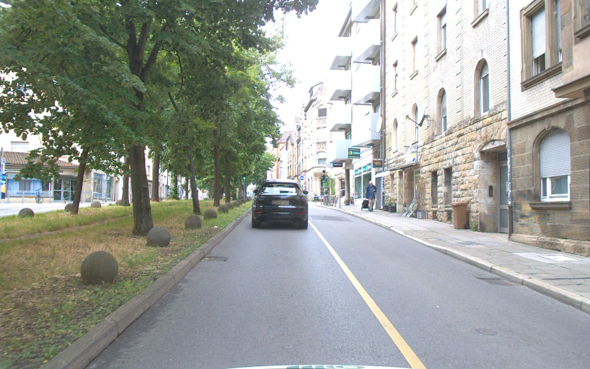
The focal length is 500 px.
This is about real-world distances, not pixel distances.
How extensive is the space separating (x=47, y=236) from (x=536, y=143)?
12.7 meters

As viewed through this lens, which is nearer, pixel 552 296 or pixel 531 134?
pixel 552 296

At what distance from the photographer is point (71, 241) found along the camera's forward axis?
1045 cm

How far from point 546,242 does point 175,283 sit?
9.32m

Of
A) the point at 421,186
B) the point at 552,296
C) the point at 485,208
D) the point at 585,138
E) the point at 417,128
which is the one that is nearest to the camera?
the point at 552,296

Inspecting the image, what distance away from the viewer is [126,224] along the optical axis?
14814mm

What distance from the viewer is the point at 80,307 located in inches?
214

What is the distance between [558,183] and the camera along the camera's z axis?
12252 mm

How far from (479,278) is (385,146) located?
22.9m

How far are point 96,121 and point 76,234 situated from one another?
357cm

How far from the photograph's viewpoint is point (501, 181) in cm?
1630

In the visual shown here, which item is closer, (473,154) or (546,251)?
(546,251)

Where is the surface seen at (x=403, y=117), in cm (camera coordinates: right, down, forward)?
(566, -334, 2699)

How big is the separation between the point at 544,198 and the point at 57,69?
12.1 meters

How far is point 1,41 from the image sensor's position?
5.82 m

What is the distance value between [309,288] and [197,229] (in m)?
7.26

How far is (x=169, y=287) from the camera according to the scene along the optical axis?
697cm

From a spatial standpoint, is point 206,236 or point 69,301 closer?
point 69,301

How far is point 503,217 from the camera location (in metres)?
16.7

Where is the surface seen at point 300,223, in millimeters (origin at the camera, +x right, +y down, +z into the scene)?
(23, 1340, 16680)

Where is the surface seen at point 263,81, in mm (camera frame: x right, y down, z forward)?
(-1599, -4210, 21862)

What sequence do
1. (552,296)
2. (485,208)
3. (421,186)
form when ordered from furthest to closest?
(421,186), (485,208), (552,296)

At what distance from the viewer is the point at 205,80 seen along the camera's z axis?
13310 mm
